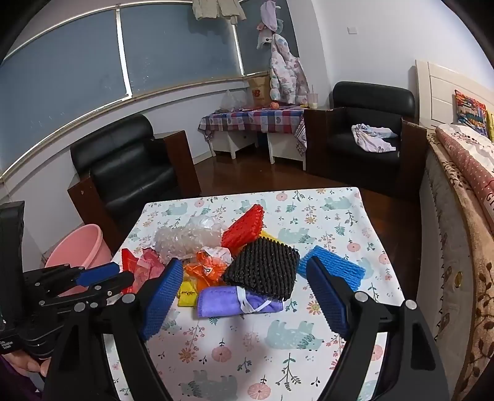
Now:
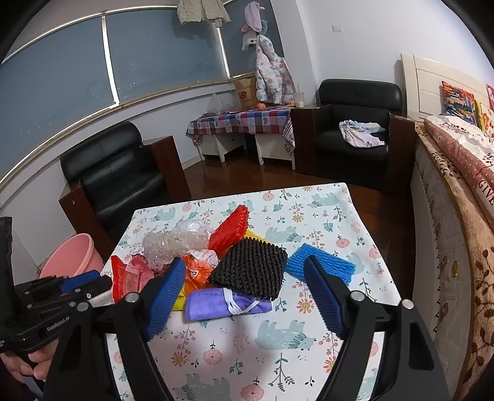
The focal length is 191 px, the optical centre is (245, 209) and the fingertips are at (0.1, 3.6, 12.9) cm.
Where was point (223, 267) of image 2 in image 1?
[238, 266]
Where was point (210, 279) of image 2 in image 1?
[224, 277]
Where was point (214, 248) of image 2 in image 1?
[228, 246]
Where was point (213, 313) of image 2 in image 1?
[225, 311]
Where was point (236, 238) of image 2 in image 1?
[251, 237]
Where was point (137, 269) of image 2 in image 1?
[148, 263]
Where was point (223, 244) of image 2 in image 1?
[238, 242]
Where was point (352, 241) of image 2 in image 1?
[362, 245]
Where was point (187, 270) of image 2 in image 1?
[201, 267]
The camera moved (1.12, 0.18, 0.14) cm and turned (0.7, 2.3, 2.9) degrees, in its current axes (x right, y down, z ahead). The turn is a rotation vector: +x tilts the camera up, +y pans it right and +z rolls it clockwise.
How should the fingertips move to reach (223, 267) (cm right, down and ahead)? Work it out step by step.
Match in image 1: (238, 266)
Lens distortion: small
Corrected for the turn = (238, 266) rotated by (-0.7, -2.3, -2.9) degrees = (233, 269)
Shift in x = 233 − 223 = 10 px
Pixels from centre = 233 − 245 = -12 px
Depth = (focal length × move right − pixels from centre × move ahead) ÷ shift = (191 × 1.12 − (-12) × 0.14) ÷ 10 = (213.92 − (-1.68)) ÷ 10 = 215.6 ÷ 10 = 21.6 cm
Right of the camera ≈ -2.5 cm
Down from the camera ≈ 6.8 cm
From the fingertips = (right, down, depth) − fingertips = (-2.5, 6.8, 21.6) − (0.1, 3.6, 12.9) = (-2.6, 3.2, 8.7) cm
Between the fingers? no
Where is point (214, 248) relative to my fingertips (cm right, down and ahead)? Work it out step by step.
Match in image 1: (228, 246)
Lens distortion: small
Corrected for the turn = (228, 246) rotated by (-0.7, -2.3, -2.9) degrees = (222, 250)
Shift in x = 222 − 214 = 8 px, too small to triangulate
Depth by eye ≈ 26.0 cm
Right of the camera = (x − centre x) × depth ÷ focal length = (214 − 245) × 26.0 ÷ 191 = -4.2 cm
Down from the camera = (y − centre y) × depth ÷ focal length = (248 − 209) × 26.0 ÷ 191 = 5.3 cm
From the fingertips = (right, down, depth) − fingertips = (-4.2, 5.3, 26.0) − (0.1, 3.6, 12.9) = (-4.3, 1.7, 13.1) cm
Between the fingers? no
